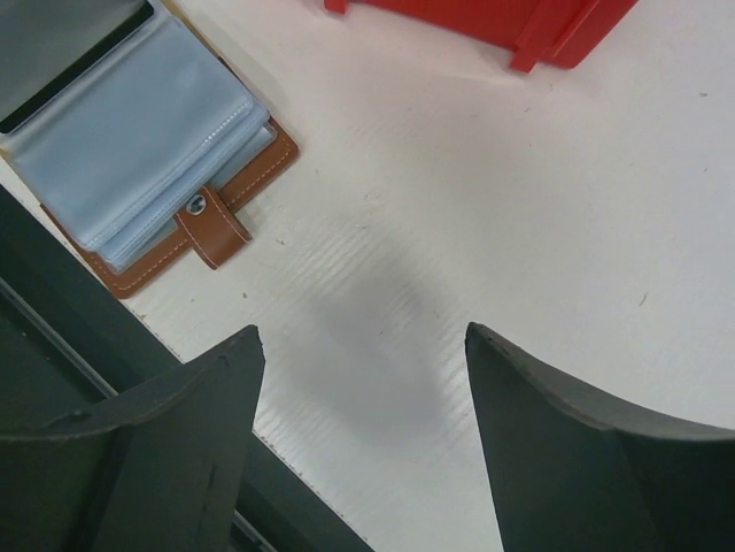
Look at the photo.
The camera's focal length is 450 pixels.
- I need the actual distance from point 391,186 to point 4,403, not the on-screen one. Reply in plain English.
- The distance separating point 391,186 and point 4,403 is roughly 19.4 centimetres.
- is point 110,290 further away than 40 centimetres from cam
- No.
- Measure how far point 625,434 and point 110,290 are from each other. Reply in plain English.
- Going straight from point 625,434 to point 110,290 covers 20.2 centimetres.
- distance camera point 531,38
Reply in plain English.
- From the viewpoint of this photo, point 531,38 is 18.0 centimetres away.
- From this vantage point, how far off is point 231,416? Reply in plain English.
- Point 231,416 sits 11.3 centimetres from the camera.
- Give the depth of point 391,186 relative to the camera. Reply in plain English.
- From the viewpoint of this photo, point 391,186 is 20.4 centimetres away.
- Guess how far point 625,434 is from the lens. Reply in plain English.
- From the look of it, point 625,434 is 6.1 centimetres from the camera.
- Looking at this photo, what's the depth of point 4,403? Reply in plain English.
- In camera coordinates, point 4,403 has a depth of 19.3 centimetres.
